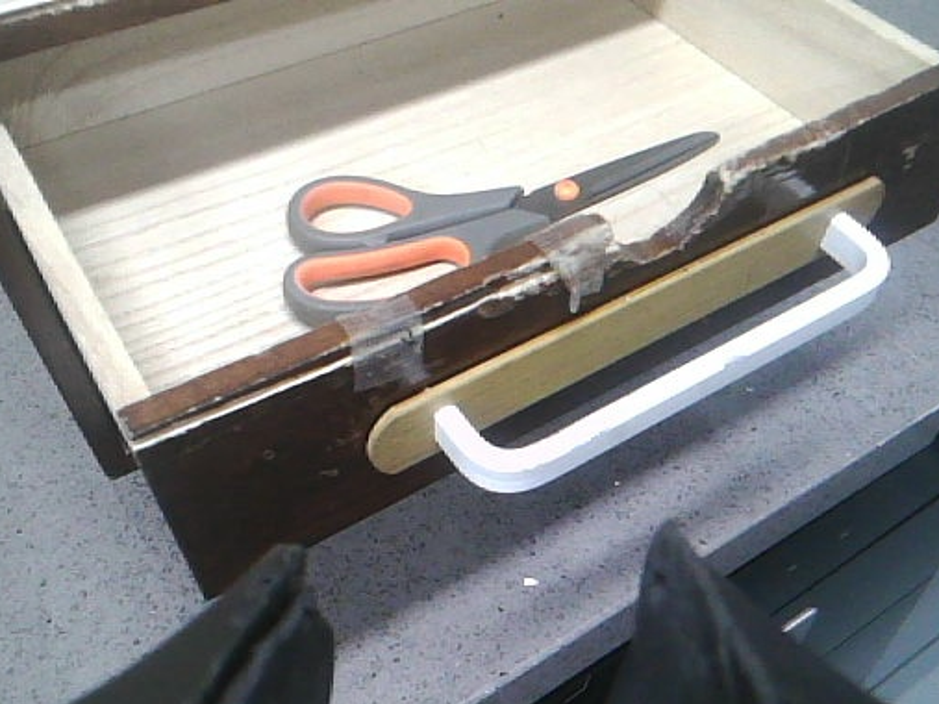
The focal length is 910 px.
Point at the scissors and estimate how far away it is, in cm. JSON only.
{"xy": [458, 230], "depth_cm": 34.6}
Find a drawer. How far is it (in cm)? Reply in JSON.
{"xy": [125, 147], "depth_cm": 39.5}
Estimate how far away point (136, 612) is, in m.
0.381
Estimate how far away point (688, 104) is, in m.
0.412
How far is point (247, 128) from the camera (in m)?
0.403
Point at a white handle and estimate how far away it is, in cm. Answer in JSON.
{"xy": [508, 471], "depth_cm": 24.8}
